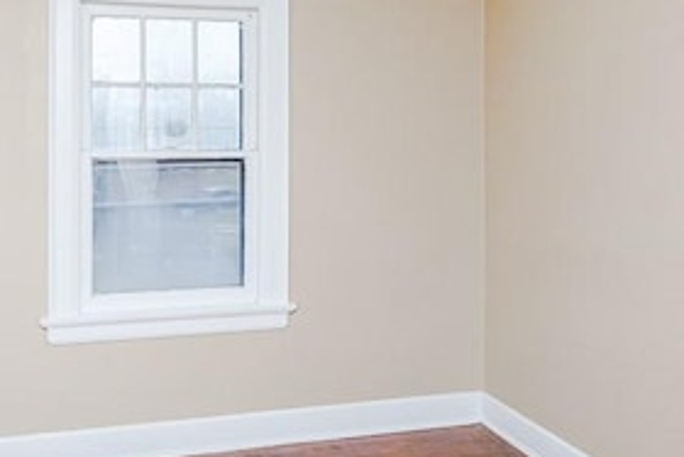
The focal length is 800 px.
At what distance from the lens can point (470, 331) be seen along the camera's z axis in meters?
4.10

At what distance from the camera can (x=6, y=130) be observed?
128 inches

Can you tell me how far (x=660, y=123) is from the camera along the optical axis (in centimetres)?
291

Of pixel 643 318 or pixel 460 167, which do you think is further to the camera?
pixel 460 167

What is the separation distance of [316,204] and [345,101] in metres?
0.51

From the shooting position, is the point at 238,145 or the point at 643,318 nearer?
the point at 643,318

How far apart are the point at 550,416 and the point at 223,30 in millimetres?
2256

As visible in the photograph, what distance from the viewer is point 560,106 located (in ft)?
11.3

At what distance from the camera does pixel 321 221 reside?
379 centimetres

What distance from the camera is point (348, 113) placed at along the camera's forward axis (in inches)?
149

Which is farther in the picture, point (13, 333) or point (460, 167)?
point (460, 167)

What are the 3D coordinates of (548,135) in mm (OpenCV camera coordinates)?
(884, -408, 3540)

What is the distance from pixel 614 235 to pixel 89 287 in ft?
7.19

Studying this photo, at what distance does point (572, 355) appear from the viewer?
3.47 metres

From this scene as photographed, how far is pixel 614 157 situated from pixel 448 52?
111 centimetres

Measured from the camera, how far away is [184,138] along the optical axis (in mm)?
3620

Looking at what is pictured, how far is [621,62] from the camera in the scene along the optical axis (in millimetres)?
3078

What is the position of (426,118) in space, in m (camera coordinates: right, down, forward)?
(0.40, -0.54, 3.93)

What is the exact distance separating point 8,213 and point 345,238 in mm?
1534

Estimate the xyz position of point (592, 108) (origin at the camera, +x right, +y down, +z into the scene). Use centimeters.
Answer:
(98, -48, 325)

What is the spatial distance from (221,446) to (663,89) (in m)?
2.38
